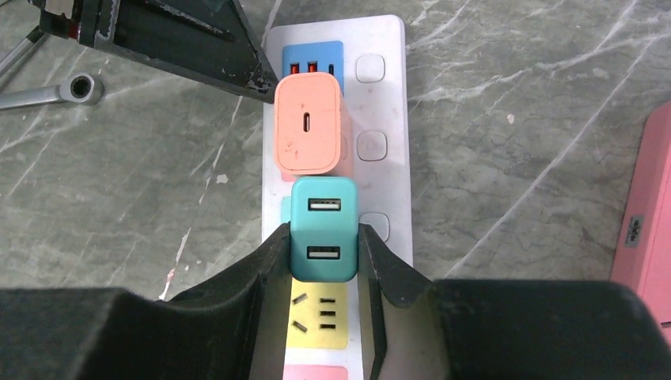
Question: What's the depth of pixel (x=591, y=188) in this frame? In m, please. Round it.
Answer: Roughly 0.19 m.

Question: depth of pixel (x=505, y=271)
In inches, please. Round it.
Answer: Roughly 7 in.

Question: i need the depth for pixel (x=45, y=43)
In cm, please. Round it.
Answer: Roughly 25 cm.

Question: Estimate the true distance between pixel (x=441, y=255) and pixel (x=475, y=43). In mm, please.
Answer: Roughly 127 mm.

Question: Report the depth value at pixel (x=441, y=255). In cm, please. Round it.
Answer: Roughly 19 cm.

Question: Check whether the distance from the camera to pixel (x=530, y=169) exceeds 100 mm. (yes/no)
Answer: Yes.

